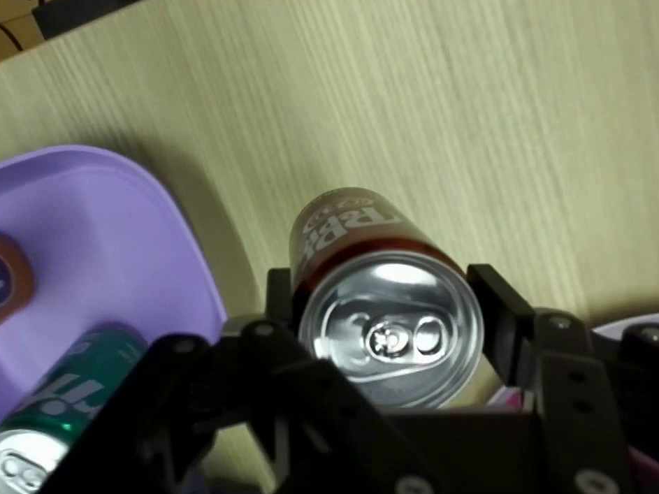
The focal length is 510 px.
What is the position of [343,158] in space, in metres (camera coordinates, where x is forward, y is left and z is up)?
(0.304, -0.008, 0.052)

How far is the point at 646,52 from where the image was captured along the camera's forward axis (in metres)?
0.296

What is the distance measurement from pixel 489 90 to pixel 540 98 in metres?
0.029

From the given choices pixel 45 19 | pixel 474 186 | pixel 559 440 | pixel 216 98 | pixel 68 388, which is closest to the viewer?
pixel 559 440

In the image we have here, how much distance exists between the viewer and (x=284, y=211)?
12.25 inches

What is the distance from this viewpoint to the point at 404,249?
0.480 feet

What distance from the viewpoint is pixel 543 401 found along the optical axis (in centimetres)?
9.1

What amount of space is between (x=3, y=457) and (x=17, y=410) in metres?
0.021

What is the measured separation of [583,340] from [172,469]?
0.093 meters

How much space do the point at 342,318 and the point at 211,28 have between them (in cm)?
20.7

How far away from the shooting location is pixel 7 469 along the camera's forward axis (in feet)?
0.755

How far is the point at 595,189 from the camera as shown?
316mm

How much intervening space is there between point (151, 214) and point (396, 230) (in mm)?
197

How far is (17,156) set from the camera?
0.266 meters

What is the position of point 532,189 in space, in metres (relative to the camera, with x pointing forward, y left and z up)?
(0.315, -0.120, 0.034)

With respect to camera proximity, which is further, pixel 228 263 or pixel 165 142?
pixel 228 263

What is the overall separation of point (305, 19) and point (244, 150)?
0.081 metres

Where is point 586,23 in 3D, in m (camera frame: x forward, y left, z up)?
(0.290, -0.140, 0.123)

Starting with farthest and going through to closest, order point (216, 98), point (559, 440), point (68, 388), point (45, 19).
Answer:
point (45, 19), point (216, 98), point (68, 388), point (559, 440)

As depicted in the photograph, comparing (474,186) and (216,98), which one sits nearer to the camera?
(216,98)

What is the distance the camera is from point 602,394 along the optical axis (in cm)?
9.2

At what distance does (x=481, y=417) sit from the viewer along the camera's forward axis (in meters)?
0.096
